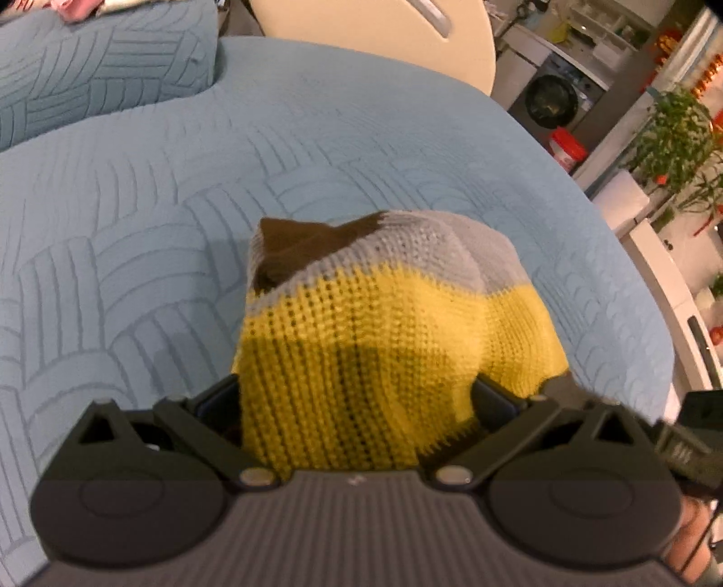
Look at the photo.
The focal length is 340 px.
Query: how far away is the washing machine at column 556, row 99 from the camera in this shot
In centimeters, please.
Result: Roughly 186.1 centimeters from the viewpoint.
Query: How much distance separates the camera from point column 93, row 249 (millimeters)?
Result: The camera is 171 millimeters from point column 93, row 249.
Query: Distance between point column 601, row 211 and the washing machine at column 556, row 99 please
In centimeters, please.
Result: Somewhere around 96.6 centimeters.
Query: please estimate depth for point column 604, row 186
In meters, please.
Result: Depth: 1.659 meters.
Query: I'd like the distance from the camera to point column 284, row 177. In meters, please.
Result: Roughly 0.267 meters.
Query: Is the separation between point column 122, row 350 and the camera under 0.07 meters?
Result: No
